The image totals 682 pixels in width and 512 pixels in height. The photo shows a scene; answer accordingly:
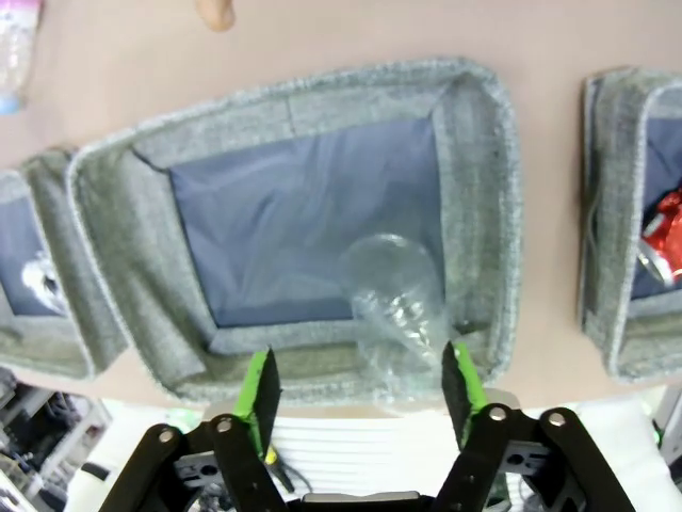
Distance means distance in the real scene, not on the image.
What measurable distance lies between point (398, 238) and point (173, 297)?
200 millimetres

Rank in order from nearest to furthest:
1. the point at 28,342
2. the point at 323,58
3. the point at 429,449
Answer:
the point at 323,58, the point at 28,342, the point at 429,449

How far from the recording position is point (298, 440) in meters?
0.625

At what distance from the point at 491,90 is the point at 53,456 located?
260.6 centimetres

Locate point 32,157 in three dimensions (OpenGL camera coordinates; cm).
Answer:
(-32.6, 11.7, -31.1)

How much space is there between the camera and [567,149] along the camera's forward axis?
0.815ft

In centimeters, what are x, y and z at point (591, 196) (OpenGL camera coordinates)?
(18.8, 5.2, -24.3)

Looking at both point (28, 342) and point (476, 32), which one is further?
point (28, 342)

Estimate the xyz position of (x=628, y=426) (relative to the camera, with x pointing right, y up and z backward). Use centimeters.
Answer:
(42.2, -23.1, -41.8)

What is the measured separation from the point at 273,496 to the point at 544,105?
0.941ft

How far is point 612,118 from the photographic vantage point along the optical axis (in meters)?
0.190

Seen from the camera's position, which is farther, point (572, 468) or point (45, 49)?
point (45, 49)

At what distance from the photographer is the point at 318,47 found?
9.76 inches

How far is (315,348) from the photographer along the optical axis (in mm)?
337

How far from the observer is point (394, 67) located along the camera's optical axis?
0.580ft

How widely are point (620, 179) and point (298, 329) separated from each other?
279 millimetres

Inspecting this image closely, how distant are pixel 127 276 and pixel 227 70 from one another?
0.588ft

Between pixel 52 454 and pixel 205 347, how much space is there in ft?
7.610

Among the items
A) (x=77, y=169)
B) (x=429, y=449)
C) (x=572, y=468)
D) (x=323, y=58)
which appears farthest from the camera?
(x=429, y=449)

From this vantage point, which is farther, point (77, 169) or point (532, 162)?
point (532, 162)

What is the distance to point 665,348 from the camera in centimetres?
23.9

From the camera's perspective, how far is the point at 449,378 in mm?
137

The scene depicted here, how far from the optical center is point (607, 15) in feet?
0.644
